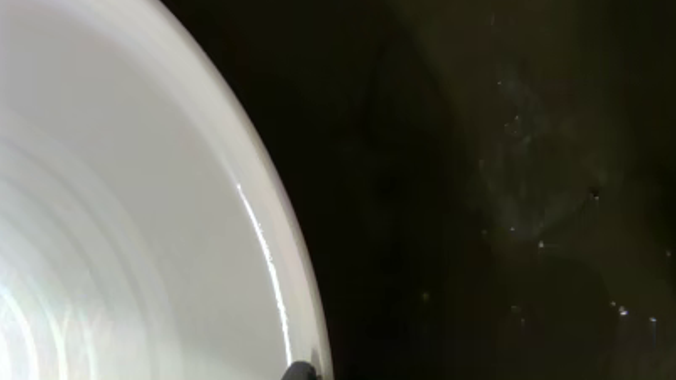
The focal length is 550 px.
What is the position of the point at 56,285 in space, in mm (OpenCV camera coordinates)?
(-60, 20, 115)

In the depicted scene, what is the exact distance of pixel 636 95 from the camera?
88 mm

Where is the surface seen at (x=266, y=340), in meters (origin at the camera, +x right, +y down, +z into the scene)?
(-0.014, 0.029, 0.106)

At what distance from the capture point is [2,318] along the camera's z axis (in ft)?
0.389

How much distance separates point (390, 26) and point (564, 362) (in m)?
0.065

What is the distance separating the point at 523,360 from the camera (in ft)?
0.312

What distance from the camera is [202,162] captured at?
10.5 centimetres

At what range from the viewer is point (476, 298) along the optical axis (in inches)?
3.77

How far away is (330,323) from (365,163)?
0.100ft

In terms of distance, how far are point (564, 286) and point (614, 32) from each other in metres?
0.042

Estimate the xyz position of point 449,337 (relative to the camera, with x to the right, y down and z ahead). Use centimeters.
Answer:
(2.0, 2.6, 9.7)

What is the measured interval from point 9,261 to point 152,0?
6.5 cm

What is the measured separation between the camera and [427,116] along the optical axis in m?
0.095

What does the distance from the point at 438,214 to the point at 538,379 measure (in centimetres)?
3.3

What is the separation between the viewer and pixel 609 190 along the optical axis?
9.0 centimetres

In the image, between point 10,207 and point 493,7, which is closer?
point 493,7

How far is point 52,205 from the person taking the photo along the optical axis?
0.371 ft

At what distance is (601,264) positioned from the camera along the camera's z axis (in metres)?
0.091
